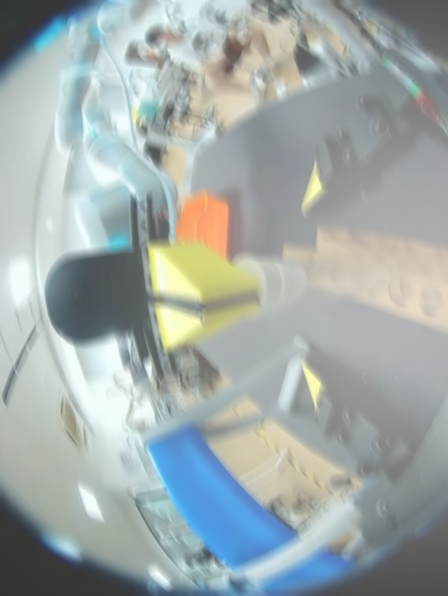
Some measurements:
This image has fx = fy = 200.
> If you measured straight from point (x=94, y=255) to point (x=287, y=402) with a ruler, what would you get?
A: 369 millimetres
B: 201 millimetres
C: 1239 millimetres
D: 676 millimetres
A
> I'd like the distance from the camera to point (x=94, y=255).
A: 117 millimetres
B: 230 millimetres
A
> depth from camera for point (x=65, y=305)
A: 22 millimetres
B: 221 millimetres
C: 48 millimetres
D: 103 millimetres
D
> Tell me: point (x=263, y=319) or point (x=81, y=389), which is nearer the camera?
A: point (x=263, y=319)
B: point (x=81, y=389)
A
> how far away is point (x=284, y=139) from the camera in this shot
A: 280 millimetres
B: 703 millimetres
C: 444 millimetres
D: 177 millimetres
A
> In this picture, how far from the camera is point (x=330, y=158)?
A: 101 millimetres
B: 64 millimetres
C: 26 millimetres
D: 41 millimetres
B
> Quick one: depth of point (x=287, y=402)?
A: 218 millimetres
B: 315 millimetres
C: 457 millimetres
B
